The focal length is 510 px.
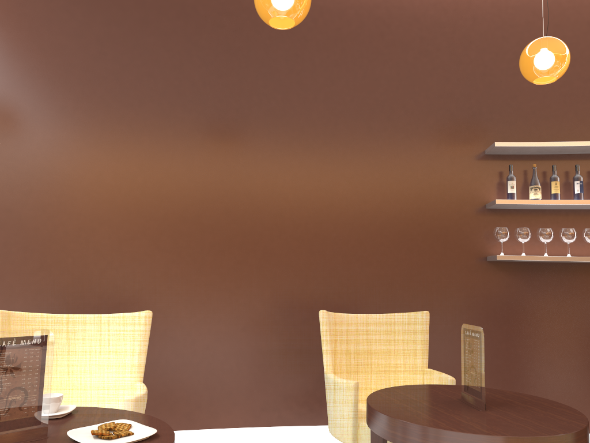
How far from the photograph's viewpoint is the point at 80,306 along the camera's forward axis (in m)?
3.53

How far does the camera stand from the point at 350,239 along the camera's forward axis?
4.04m

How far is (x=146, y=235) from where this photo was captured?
3709 mm

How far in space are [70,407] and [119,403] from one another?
0.64 meters

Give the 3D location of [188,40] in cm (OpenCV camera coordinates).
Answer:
(-82, -140, 395)

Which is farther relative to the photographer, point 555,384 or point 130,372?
point 555,384

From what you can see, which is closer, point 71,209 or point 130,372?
point 130,372

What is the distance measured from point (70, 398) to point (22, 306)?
45.7 inches

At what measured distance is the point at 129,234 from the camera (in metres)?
3.68

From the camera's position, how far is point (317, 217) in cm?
403

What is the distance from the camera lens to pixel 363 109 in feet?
13.7

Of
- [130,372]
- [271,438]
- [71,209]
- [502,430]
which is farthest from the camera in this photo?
[271,438]

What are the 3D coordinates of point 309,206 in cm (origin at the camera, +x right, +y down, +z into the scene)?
(11, -12, 402)

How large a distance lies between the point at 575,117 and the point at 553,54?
3.86ft

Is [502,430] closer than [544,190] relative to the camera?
Yes

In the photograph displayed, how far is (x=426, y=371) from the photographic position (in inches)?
121

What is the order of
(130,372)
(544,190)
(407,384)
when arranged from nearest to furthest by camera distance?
(130,372) → (407,384) → (544,190)

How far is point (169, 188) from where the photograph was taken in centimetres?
379

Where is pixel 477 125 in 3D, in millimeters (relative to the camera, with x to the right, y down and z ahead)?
(1500, -787, 4191)

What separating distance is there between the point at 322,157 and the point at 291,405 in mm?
1925

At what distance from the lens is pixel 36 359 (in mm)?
1608

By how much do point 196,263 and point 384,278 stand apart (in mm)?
1469

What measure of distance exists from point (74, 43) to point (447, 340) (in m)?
3.57
